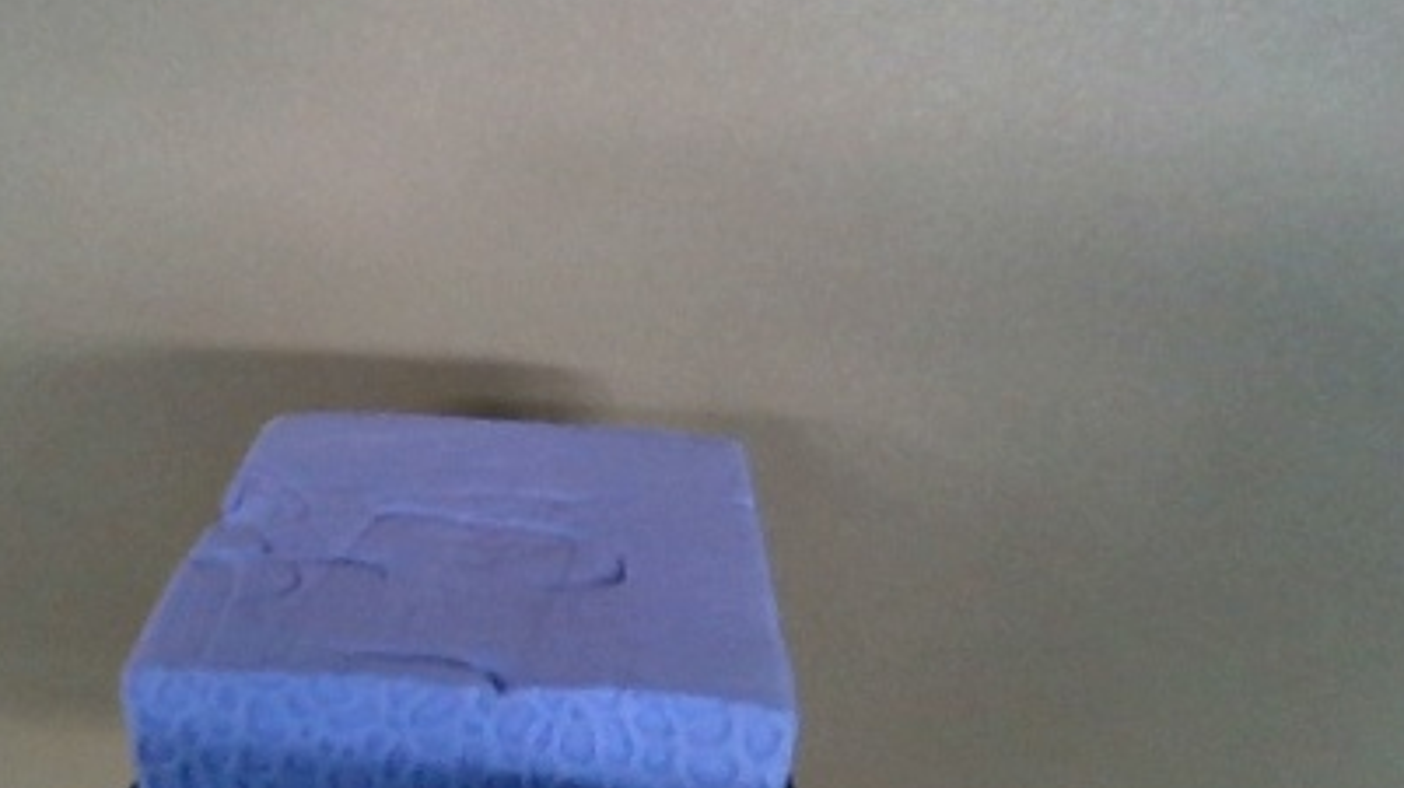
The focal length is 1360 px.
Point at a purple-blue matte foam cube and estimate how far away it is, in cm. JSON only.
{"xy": [463, 684], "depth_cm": 11.6}
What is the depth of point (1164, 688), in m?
0.224
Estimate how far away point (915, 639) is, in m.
0.220
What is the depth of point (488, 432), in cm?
16.6
